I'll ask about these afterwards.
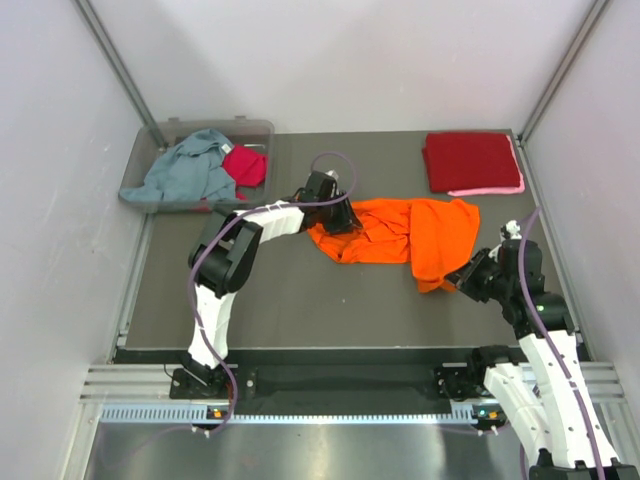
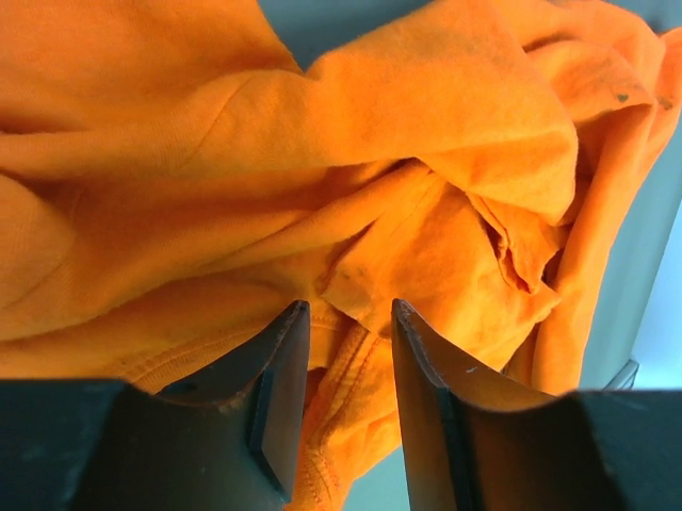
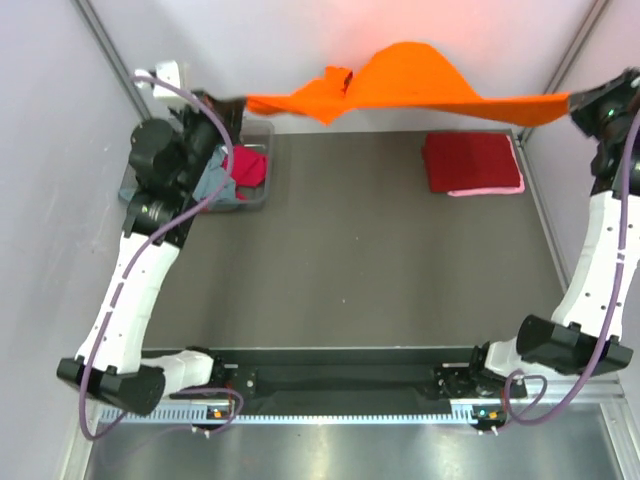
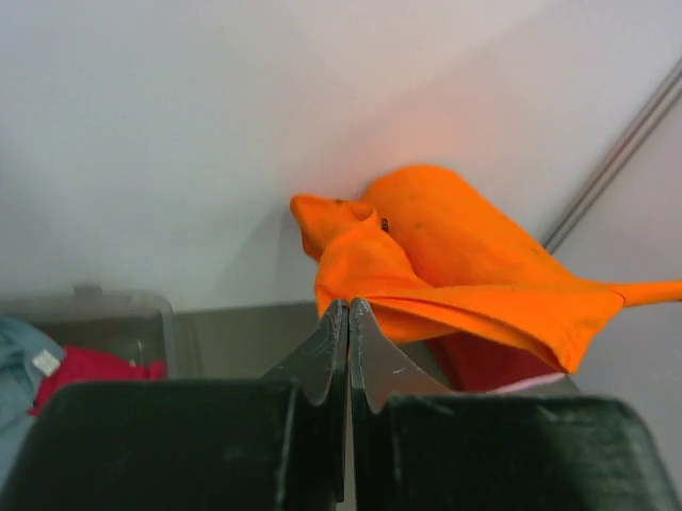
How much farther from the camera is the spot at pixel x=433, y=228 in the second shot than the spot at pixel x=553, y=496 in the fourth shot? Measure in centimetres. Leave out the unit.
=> 15
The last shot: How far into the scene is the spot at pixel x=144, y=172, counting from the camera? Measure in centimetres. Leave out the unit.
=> 51
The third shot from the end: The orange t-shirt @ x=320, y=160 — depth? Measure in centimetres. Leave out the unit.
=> 11
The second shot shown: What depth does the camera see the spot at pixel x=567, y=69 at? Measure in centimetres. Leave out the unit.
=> 18
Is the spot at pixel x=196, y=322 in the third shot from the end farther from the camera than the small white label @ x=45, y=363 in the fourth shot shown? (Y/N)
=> N.
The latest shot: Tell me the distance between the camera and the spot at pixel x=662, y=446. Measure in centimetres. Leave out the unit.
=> 77
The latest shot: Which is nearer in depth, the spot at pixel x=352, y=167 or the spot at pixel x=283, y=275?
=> spot at pixel x=352, y=167
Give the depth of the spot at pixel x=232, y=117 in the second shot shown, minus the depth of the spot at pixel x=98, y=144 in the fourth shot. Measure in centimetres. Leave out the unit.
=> -38
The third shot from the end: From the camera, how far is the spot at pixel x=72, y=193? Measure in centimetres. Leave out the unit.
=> 9
